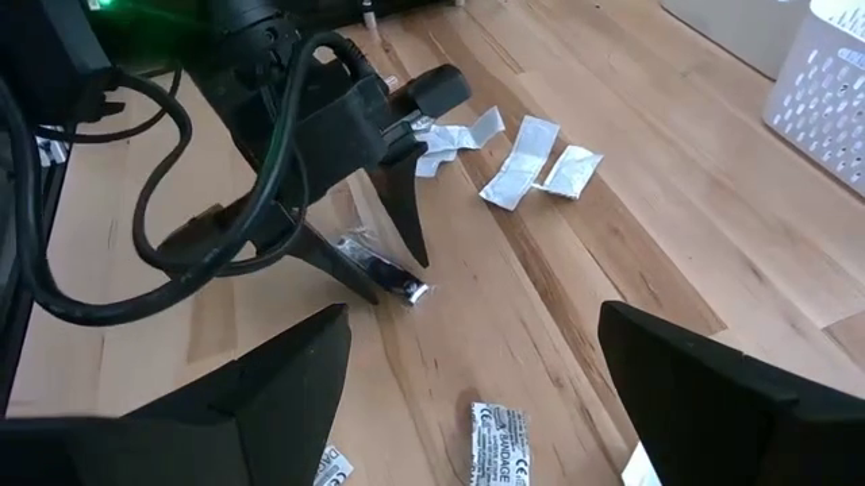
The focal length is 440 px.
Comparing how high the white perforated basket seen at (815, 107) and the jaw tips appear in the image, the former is higher.
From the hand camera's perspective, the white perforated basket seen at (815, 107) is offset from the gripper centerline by 4 cm up.
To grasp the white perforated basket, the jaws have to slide right.
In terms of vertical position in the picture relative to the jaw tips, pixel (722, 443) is further down.
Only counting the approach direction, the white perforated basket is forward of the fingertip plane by 21 cm.
